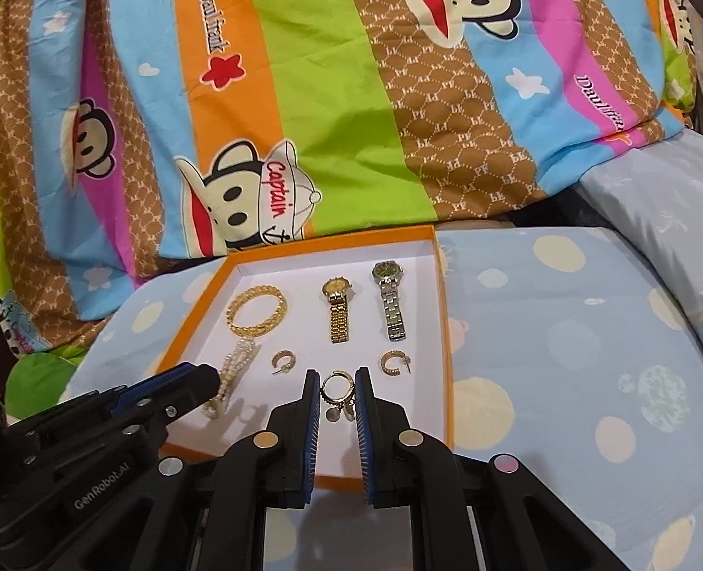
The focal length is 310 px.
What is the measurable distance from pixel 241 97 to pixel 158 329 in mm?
334

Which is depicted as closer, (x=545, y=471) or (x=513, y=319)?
(x=545, y=471)

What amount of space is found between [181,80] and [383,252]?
1.360ft

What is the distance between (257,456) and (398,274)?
0.674 ft

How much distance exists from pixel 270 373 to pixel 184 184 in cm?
35.4

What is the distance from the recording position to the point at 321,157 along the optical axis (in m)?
0.385

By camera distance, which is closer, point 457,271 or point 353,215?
point 457,271

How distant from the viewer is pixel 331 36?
1.112 ft

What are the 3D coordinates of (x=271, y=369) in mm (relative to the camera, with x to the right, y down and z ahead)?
(-58, 62, 217)

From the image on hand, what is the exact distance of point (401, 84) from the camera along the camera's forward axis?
341mm

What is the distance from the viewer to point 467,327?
0.204 metres

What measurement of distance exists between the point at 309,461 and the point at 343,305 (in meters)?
0.179

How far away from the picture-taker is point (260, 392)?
20.4 centimetres

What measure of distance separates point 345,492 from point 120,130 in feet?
2.286

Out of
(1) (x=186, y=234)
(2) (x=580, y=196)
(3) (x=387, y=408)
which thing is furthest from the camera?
(1) (x=186, y=234)

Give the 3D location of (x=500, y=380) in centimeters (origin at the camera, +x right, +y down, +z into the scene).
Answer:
(9.1, 5.6, 16.6)

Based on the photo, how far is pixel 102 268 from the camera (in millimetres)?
478

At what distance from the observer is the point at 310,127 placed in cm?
36.9

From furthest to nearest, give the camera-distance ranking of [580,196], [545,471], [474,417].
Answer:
1. [580,196]
2. [474,417]
3. [545,471]

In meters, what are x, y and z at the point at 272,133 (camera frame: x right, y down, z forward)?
(-0.106, -0.210, 0.381)

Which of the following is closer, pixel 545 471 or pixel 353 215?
pixel 545 471

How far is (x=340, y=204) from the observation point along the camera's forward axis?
394 mm

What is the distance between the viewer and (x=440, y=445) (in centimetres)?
7.1
